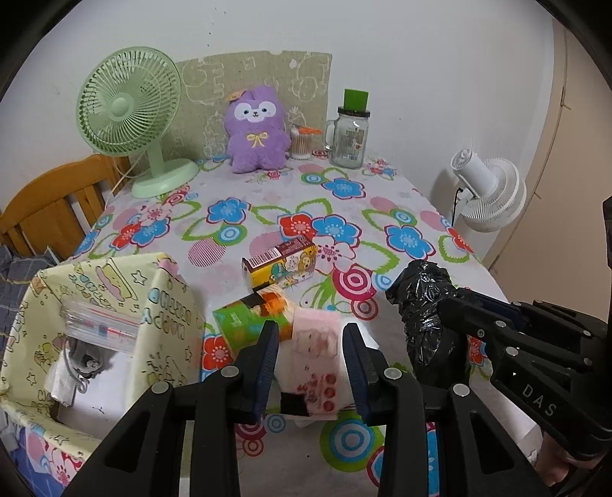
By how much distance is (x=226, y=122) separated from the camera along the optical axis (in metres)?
0.43

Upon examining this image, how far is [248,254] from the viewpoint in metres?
0.29

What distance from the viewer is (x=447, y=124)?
580mm

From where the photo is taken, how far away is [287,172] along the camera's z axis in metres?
0.47

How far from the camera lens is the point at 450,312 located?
130 millimetres

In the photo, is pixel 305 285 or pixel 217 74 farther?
pixel 217 74

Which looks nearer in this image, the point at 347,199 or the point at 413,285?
the point at 413,285

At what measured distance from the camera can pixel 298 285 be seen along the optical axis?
0.864 ft

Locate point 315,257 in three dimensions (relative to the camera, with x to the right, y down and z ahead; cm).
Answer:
(0.7, -1.0, 24.6)

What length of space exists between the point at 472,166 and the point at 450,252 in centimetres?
43.5

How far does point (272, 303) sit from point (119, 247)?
0.29m

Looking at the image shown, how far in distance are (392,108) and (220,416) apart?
2.442ft

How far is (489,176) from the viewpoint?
0.54 m

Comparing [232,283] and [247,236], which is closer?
[232,283]

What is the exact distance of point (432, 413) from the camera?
0.06 metres

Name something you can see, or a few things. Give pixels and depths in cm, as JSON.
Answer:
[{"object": "gift bag", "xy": [168, 306], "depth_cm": 13.8}, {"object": "pink wipes pack", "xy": [314, 357], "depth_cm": 16.4}]

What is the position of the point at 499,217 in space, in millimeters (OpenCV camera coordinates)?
(580, -150, 528)

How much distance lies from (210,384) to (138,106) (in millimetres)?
428
